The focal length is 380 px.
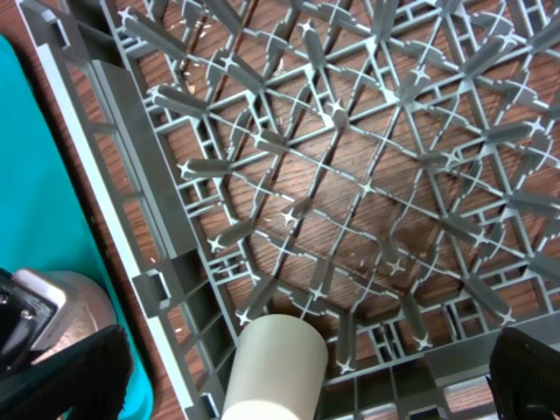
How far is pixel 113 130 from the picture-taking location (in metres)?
0.284

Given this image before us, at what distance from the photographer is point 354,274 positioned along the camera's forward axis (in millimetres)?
323

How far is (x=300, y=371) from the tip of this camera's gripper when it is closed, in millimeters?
191

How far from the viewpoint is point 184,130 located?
0.338m

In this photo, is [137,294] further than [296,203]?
No

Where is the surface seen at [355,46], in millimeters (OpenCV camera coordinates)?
(60, -130, 295)

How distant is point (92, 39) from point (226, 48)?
103mm

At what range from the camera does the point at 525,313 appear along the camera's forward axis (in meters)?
0.297

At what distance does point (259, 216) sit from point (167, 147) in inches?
3.97

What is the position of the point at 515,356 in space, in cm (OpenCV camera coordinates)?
(5.3, 3.3, 8.2)

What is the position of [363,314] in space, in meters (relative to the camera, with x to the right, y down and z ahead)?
(0.073, 0.091, 0.324)

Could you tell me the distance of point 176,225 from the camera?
0.313 metres

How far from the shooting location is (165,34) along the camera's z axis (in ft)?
0.944

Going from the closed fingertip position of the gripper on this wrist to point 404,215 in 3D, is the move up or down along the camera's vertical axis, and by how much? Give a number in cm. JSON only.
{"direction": "up", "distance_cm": 3.0}

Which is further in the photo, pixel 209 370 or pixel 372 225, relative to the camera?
pixel 372 225

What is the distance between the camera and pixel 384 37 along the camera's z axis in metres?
0.283

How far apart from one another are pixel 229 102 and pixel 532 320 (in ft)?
1.003

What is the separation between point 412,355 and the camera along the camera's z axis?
31.1 centimetres

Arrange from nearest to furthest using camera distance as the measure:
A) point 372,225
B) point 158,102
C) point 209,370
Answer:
1. point 158,102
2. point 209,370
3. point 372,225

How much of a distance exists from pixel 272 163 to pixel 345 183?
6.4cm

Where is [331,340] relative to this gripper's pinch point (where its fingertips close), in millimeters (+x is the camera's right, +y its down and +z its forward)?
(37, 77, 228)

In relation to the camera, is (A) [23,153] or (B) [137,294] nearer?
(B) [137,294]

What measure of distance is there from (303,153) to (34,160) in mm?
256

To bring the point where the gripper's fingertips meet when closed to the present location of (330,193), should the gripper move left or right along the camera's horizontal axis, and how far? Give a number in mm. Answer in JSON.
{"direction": "right", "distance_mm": 36}

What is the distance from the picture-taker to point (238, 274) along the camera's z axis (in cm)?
33.3

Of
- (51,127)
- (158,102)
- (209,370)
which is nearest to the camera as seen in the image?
(158,102)

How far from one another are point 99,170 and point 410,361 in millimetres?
279
